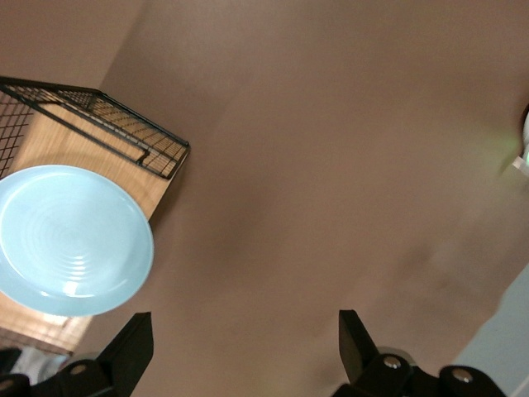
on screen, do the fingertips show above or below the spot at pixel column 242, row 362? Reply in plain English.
The fingertips appear above the spot at pixel column 242, row 362 in the picture.
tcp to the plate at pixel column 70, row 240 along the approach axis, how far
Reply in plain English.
Estimated 20.7 cm.
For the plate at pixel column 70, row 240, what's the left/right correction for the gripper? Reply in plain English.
It's 21.5 cm left.
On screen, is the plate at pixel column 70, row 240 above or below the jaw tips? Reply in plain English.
The plate at pixel column 70, row 240 appears above the jaw tips in the frame.
